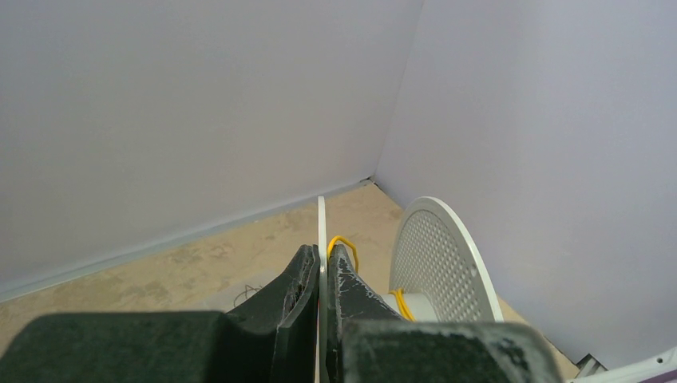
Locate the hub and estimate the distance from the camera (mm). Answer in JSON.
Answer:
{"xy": [420, 306], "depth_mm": 207}

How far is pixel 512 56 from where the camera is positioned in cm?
70.6

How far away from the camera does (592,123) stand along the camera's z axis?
625 millimetres

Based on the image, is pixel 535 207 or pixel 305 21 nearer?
pixel 305 21

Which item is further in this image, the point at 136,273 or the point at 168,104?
the point at 136,273

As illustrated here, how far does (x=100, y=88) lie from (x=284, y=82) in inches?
13.23

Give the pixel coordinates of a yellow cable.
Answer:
(345,241)

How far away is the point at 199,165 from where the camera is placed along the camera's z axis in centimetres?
74.0

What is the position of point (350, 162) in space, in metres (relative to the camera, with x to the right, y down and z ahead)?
(0.020, -0.098, 1.041)

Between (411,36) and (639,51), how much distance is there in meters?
0.481

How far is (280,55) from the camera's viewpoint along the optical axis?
0.696 metres

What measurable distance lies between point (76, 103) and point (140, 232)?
316mm

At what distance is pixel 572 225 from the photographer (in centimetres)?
69.8

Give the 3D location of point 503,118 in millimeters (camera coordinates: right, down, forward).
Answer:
(355, -169, 758)

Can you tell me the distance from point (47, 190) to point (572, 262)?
101.7 cm

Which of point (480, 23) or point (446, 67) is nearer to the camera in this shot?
point (480, 23)

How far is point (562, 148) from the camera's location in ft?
2.219

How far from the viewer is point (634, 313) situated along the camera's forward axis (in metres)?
0.649

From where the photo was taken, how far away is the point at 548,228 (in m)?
0.737
